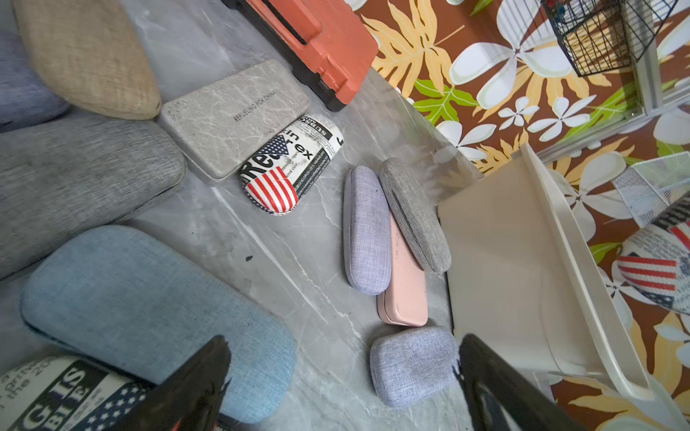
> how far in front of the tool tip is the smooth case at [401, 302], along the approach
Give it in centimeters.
14.7 cm
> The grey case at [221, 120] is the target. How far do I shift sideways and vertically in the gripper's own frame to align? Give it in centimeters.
left by 10.8 cm, then up by 6.0 cm
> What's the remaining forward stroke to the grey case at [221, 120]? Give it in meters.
0.163 m
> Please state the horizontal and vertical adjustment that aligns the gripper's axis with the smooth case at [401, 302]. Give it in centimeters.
right by 6.8 cm, then down by 12.9 cm
